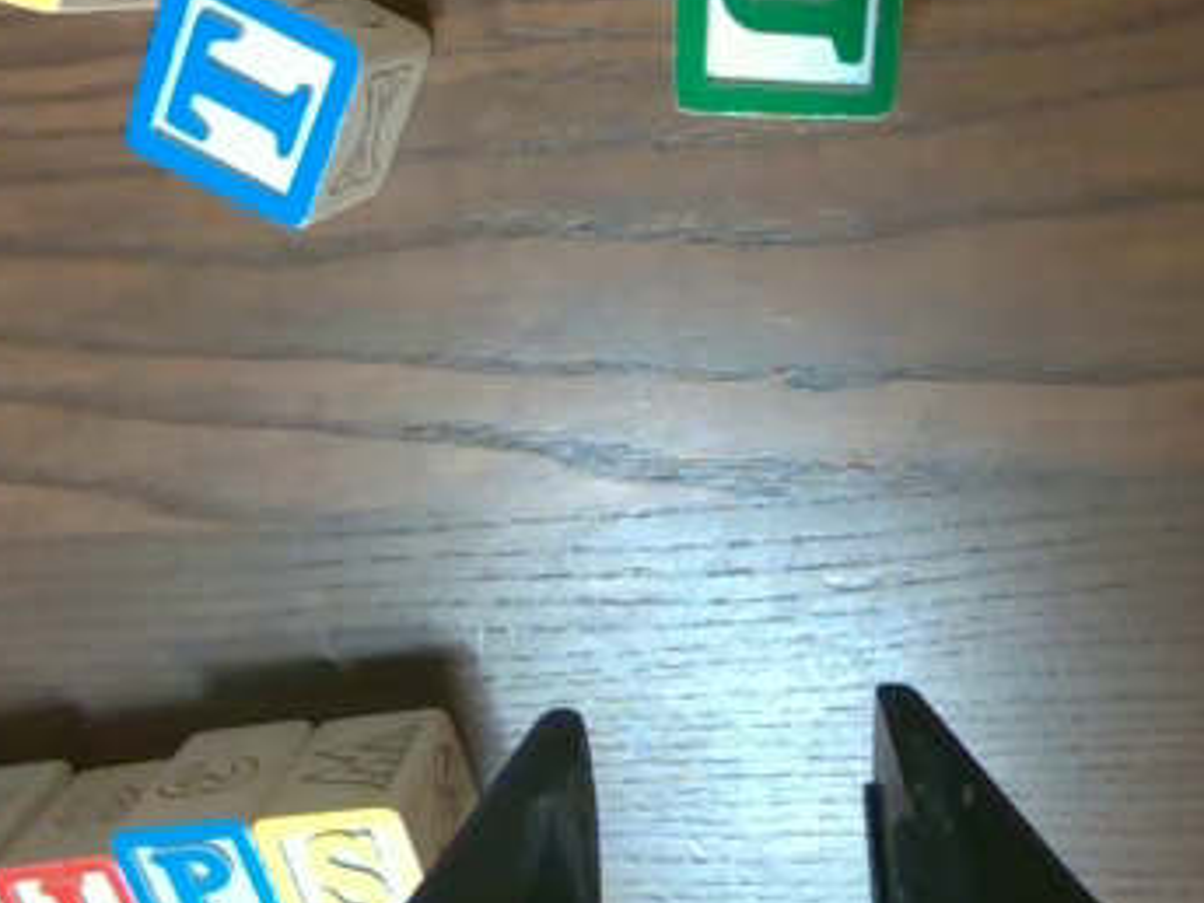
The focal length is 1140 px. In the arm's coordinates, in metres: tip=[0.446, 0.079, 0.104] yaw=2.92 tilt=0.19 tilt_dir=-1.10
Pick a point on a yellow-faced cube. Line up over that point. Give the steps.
Yellow-faced cube: pixel (369, 810)
Spot straight below the gripper: (775, 394)
Error right in the picture ≈ -0.070 m
Error up in the picture ≈ -0.074 m
Picture right, in the arm's axes = (cos(yaw), sin(yaw)) = (cos(2.92), sin(2.92)) = (-0.976, 0.220)
Picture up, in the arm's axes = (-sin(yaw), cos(yaw)) = (-0.220, -0.976)
Move = error right × picture right + error up × picture up = -0.070 × (-0.976, 0.220) + (-0.074) × (-0.220, -0.976) = (0.085, 0.057) m
New position = tip + move = (0.446, 0.079) + (0.085, 0.057) = (0.531, 0.136) m
Distance to move = √(0.085² + 0.057²) = 0.102 m
Lined up already (within 0.02 m)? 0.102 ≥ 0.02, so no
